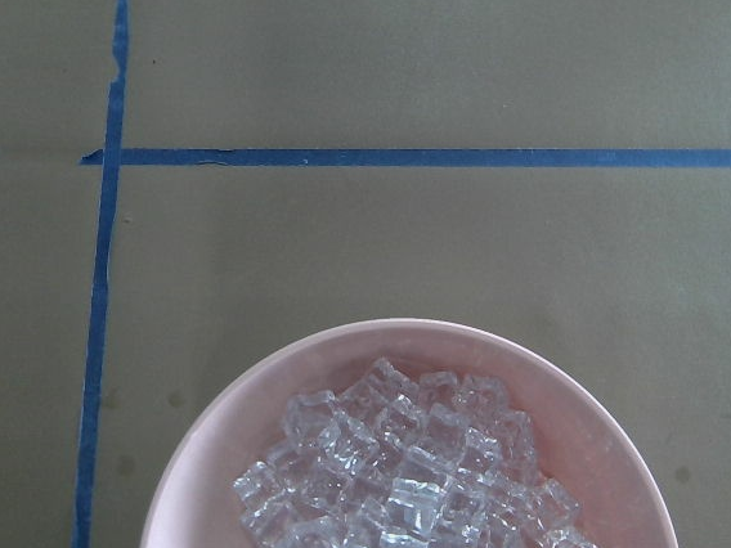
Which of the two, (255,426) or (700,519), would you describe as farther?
(700,519)

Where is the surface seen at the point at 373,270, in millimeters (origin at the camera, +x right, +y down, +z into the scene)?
(5, -2, 335)

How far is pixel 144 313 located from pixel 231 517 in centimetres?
12.4

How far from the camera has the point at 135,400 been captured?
33.5 cm

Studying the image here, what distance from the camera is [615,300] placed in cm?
32.5

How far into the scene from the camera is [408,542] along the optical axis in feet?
0.885

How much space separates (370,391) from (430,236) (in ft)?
0.319

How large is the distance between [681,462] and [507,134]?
0.200m

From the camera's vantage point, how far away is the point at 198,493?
260 mm

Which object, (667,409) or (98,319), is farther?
(98,319)

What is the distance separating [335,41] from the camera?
13.71 inches

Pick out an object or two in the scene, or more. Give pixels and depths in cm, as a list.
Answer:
- ice (408, 480): 27.6 cm

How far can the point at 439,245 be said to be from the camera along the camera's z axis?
33.4 centimetres

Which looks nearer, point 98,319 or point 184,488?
point 184,488

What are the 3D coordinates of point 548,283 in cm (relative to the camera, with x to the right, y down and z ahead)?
(10.1, 0.5, 32.8)

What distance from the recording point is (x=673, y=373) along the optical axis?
1.048 feet

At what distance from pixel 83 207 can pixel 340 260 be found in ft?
0.506

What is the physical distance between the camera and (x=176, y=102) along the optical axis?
1.150ft
